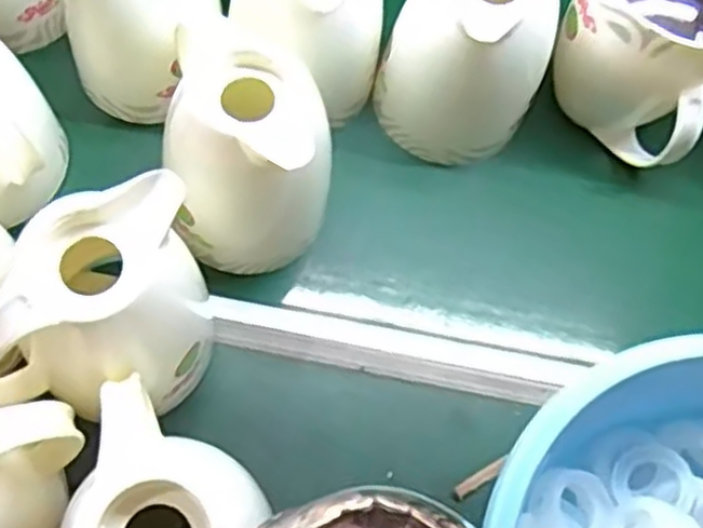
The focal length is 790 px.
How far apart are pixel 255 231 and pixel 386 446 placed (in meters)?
0.21

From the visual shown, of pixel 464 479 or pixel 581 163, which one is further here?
pixel 581 163

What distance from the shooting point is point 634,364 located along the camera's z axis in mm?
562

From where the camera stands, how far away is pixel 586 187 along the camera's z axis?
828 millimetres

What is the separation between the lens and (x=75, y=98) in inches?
30.06

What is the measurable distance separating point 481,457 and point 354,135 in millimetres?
322

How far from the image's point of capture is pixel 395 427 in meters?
0.67

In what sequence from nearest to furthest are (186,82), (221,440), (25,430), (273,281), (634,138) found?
(25,430) → (186,82) → (221,440) → (273,281) → (634,138)

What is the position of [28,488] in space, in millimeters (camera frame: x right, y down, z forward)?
(-220, 152, 530)

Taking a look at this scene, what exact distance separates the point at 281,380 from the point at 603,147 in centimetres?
40.6

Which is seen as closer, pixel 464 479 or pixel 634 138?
pixel 464 479

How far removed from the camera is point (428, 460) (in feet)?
2.17

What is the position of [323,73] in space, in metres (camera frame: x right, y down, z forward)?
(-0.026, -0.171, 0.699)

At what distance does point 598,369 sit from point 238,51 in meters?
0.34

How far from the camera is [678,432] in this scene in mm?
660

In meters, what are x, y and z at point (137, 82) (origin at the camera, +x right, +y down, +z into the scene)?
(-0.199, -0.169, 0.709)

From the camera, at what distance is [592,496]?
0.65m

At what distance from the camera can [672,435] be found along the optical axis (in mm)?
662

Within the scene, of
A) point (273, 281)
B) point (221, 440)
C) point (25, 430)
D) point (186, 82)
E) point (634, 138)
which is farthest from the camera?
point (634, 138)

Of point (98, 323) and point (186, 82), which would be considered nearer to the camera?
point (98, 323)

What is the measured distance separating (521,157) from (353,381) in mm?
305

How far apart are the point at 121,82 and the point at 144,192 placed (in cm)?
24.3

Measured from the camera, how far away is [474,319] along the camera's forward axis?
715 mm
